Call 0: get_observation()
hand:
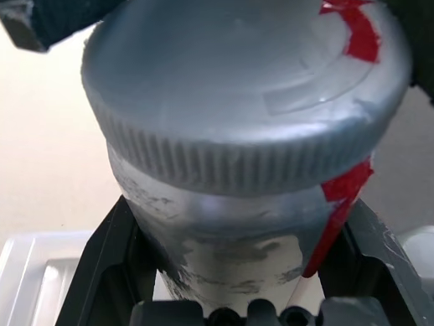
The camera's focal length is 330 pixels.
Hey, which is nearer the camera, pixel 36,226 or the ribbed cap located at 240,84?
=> Closer: the ribbed cap located at 240,84
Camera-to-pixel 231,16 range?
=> It's roughly 6.5 cm from the lens.
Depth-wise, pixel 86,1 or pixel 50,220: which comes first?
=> Pixel 86,1, by the look of it.
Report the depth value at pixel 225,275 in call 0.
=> 8.1 cm, roughly.
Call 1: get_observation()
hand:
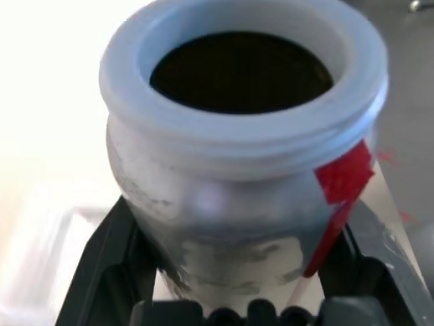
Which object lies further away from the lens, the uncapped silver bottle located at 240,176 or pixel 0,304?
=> Pixel 0,304 is more distant.
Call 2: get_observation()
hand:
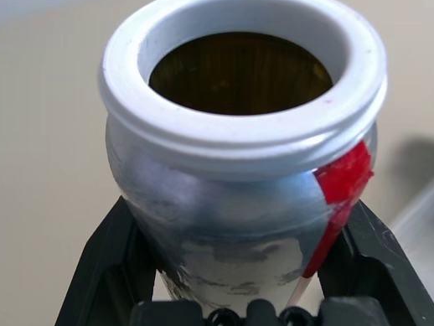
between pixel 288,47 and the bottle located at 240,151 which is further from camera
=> The more distant is pixel 288,47.
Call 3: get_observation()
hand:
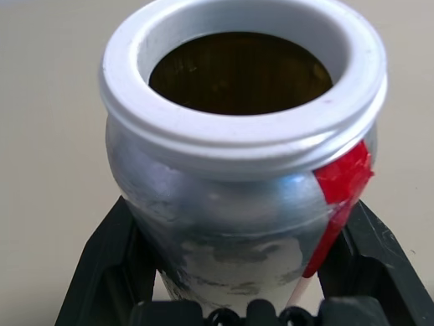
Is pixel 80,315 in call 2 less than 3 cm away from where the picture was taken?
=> nope
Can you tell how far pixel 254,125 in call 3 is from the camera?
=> I'd estimate 5.3 cm.
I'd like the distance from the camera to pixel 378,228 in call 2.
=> Estimated at 8.3 cm.
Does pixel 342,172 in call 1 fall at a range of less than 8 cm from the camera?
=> yep
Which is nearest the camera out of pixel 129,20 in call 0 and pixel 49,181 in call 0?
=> Pixel 129,20 in call 0 is closer to the camera.
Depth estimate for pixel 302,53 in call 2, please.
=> The depth is 7.8 cm.
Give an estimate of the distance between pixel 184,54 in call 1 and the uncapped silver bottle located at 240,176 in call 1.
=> Around 3.9 cm.
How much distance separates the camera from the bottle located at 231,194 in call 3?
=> 5.8 cm from the camera.
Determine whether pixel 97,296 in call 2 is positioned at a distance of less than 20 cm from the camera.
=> yep
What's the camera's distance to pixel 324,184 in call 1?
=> It's about 6.1 cm away.
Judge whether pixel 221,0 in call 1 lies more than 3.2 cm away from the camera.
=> yep
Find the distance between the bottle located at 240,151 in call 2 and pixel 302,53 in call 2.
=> 3.9 cm
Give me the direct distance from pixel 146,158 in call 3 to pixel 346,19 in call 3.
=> Approximately 4.9 cm.
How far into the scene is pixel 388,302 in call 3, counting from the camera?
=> 7.1 cm.
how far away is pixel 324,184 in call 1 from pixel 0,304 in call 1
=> 22.5 cm or so.
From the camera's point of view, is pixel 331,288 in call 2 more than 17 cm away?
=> nope
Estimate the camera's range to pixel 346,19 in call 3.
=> Roughly 6.8 cm.
